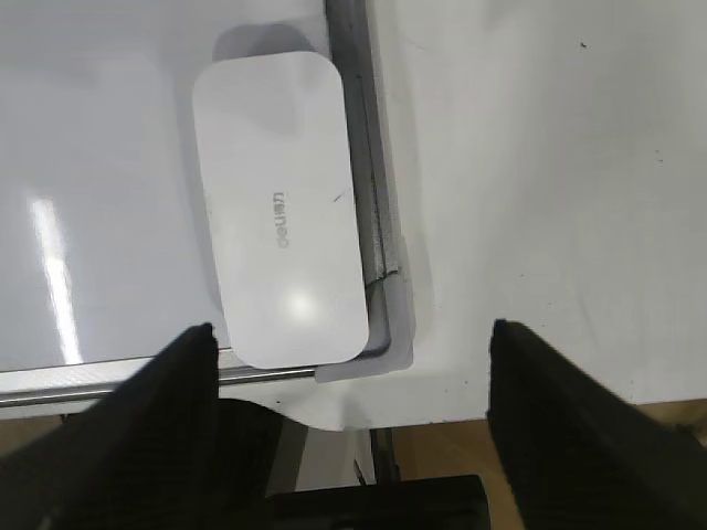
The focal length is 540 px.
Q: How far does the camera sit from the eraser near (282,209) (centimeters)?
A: 22.3 centimeters.
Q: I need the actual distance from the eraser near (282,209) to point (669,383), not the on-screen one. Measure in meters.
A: Estimated: 0.213 meters.
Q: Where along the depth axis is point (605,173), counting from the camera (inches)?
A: About 10.2 inches from the camera.
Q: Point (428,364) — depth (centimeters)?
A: Maybe 27.8 centimeters.
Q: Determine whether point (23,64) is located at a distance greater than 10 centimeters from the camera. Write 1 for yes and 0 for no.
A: 1
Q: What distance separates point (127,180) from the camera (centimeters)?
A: I'd estimate 25.9 centimeters.
